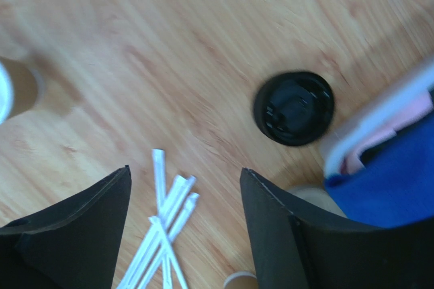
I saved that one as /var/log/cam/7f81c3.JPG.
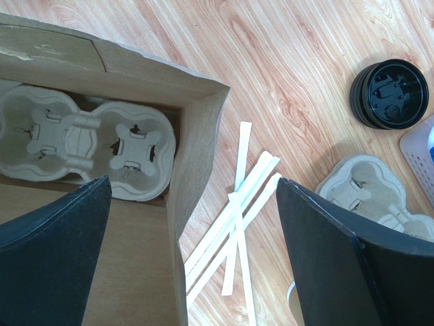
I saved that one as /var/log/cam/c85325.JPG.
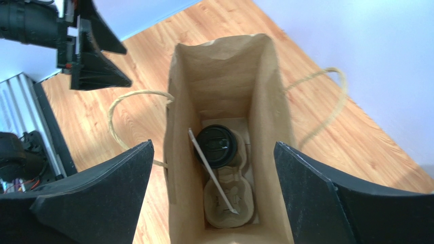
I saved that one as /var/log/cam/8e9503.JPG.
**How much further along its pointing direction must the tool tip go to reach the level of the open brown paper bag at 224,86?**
About 232 mm.

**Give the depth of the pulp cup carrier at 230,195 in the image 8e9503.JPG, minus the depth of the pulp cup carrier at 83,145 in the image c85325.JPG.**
96 mm.

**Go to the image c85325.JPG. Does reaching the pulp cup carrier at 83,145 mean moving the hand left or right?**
Left.

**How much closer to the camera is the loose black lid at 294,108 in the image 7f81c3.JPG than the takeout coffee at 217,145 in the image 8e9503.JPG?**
117 mm.

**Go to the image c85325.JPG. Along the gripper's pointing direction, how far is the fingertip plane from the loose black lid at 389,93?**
About 241 mm.

